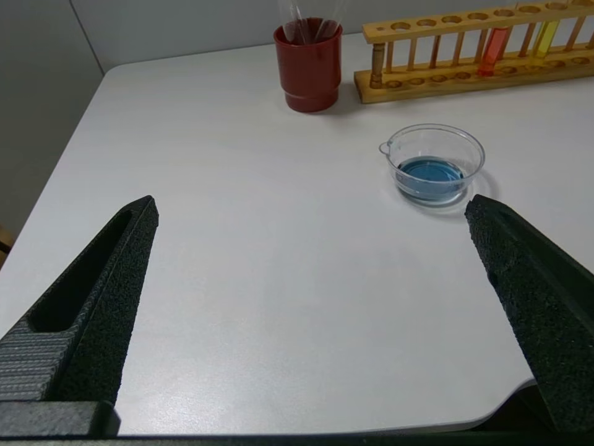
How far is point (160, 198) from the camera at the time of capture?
418 mm

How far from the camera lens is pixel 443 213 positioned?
0.37 meters

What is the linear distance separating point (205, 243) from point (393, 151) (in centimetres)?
20.6

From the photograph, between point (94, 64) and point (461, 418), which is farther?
point (94, 64)

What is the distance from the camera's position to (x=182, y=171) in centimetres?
44.5

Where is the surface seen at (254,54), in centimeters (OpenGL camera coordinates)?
(-6.7, 26.3, -61.8)

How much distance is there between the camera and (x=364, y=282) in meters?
0.33

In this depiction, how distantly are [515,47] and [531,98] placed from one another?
0.12 meters

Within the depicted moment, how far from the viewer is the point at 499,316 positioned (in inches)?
11.69

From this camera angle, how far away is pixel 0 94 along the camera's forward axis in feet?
2.34

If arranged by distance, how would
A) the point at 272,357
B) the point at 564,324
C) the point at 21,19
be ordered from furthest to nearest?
1. the point at 21,19
2. the point at 272,357
3. the point at 564,324

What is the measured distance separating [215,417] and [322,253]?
156 millimetres

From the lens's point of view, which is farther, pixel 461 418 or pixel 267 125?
pixel 267 125

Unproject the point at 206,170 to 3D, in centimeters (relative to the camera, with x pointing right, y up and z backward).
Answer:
(-10.2, 5.8, -44.3)

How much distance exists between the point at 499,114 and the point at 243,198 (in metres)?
0.30

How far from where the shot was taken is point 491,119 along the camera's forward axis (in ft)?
1.49

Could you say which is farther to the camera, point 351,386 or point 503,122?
point 503,122

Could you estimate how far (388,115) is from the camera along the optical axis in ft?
1.56

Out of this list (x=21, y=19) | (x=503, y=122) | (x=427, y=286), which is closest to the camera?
(x=427, y=286)

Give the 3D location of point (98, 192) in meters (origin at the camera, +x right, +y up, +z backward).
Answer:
(-0.222, 0.034, -0.437)

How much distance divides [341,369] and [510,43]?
52.2cm

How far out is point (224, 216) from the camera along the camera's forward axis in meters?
0.39

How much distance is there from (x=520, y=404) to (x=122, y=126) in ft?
1.71
